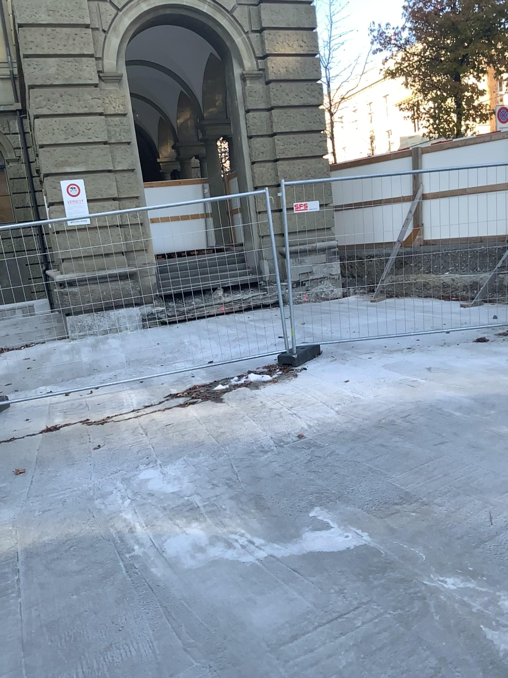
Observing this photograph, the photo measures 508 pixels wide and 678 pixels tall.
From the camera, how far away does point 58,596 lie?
103 inches

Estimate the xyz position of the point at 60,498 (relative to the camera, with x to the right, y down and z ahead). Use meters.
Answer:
(-1.26, 1.09, 3.68)

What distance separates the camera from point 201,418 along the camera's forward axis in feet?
16.2

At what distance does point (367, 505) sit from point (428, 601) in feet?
2.66

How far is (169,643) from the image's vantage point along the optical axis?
7.23 feet

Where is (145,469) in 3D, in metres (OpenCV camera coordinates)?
(-0.76, 0.97, 3.96)

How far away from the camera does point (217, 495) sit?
3.41 m

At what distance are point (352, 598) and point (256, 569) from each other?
49 centimetres

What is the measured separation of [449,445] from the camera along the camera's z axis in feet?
11.8

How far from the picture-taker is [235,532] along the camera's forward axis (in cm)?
295

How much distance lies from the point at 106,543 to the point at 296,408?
2.15 meters

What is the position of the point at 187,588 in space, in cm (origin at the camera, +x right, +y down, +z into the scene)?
(-29, 115, 253)

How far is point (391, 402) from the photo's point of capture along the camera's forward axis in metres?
4.53

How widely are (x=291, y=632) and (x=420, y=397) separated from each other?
2.75 metres

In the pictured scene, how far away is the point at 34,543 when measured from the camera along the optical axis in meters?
3.15

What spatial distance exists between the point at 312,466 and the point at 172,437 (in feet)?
4.57

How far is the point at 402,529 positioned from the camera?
8.99 feet
